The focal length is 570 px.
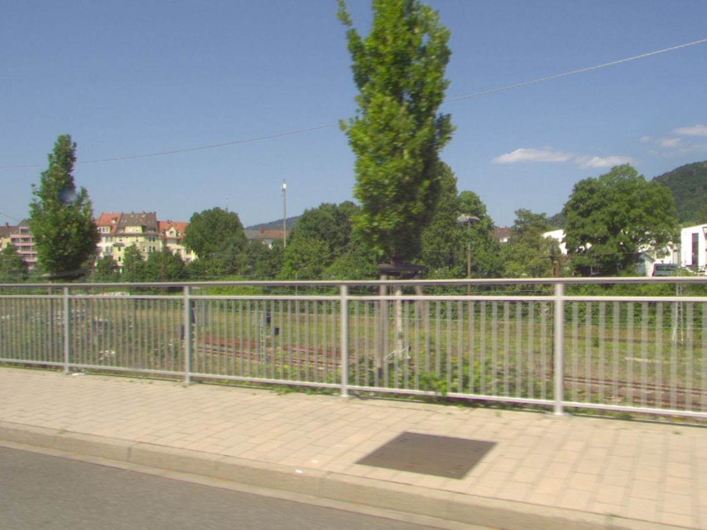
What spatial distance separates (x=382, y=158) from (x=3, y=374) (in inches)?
255

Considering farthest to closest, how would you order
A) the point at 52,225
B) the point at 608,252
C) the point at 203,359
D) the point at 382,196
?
the point at 608,252 > the point at 52,225 > the point at 203,359 > the point at 382,196

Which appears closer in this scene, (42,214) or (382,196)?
(382,196)

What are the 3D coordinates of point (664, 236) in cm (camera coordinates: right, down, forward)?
(4101, -373, 7125)

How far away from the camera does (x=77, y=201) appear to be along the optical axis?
11770 mm

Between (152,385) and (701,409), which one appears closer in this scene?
(152,385)

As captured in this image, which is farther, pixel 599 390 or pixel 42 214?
pixel 599 390

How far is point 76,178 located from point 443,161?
24.2 ft

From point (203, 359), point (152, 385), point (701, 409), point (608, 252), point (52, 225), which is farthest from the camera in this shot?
point (608, 252)

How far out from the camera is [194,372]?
8085 mm

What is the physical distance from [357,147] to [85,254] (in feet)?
21.4

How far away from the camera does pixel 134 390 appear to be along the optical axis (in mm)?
7430

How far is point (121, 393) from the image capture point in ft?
24.0

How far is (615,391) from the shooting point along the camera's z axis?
125 ft

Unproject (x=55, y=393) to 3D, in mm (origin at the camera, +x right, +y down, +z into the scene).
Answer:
(-3567, 1505, 7417)

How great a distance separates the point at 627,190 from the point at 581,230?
8188mm

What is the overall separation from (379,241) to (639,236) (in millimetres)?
74299

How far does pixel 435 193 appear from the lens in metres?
7.93

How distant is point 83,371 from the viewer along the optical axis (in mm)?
9067

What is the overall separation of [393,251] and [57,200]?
22.6ft

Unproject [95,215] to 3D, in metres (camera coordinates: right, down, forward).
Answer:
(-4.83, -0.91, 11.59)

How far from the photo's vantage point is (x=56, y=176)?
37.5 ft

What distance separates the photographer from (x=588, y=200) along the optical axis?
7641 centimetres
